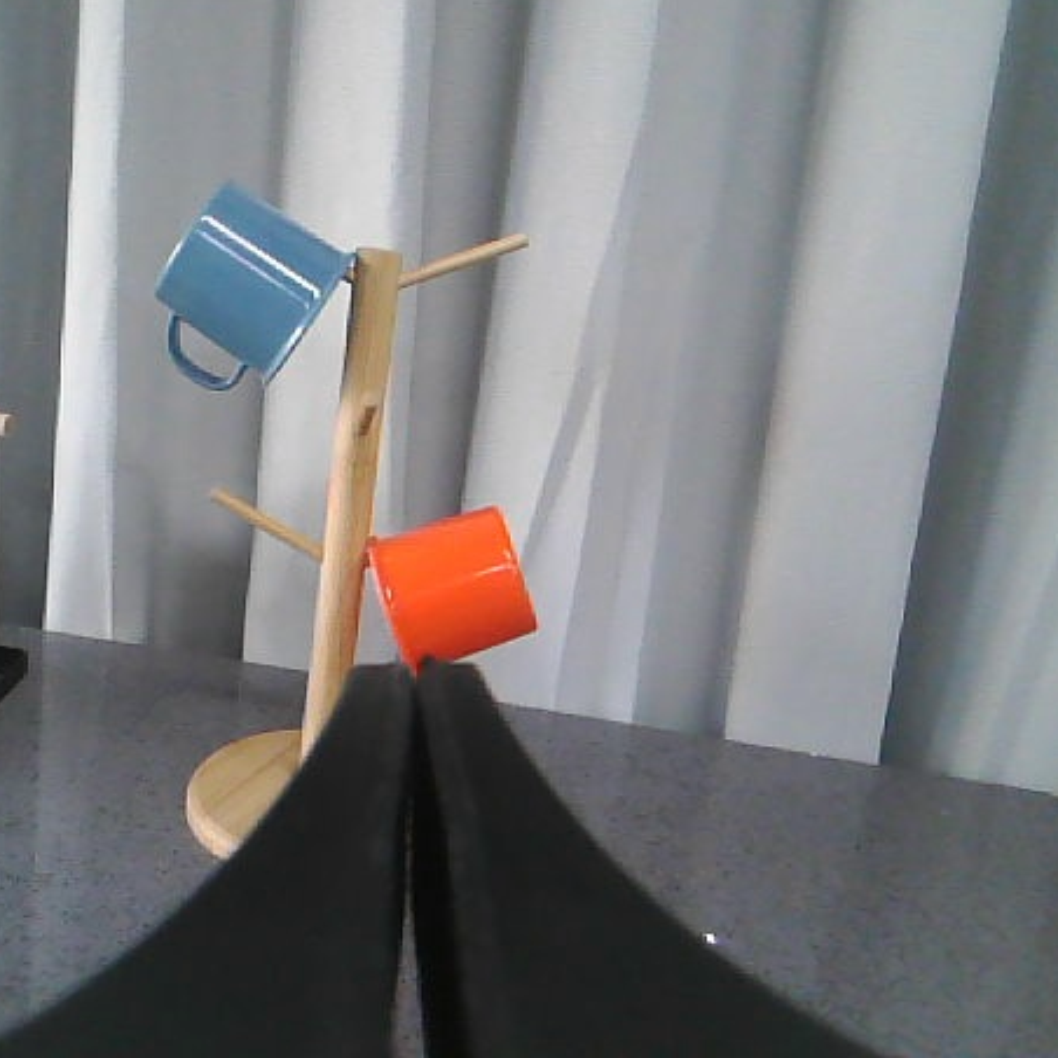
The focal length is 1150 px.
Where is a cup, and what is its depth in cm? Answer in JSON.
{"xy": [246, 275], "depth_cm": 50.6}
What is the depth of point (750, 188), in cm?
66.2
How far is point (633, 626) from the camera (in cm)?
72.7
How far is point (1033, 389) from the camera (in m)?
0.65
